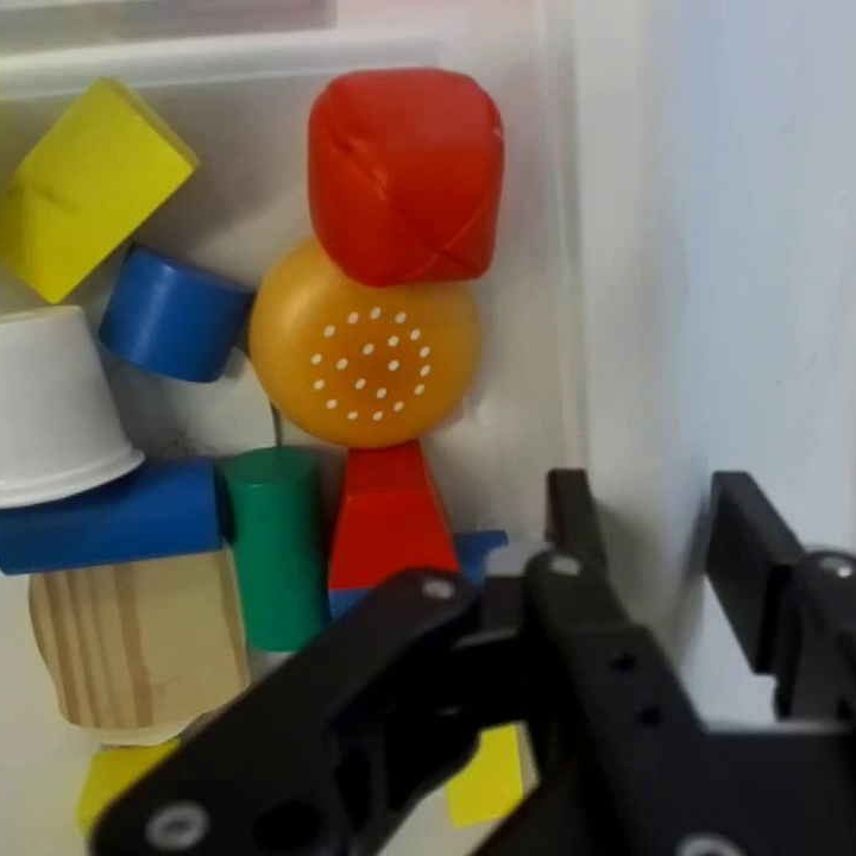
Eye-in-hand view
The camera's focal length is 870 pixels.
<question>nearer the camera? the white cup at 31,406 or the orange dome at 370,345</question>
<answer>the white cup</answer>
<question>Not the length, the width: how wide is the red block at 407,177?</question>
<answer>approx. 5.0 centimeters</answer>
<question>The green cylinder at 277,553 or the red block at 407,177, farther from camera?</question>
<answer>the green cylinder</answer>
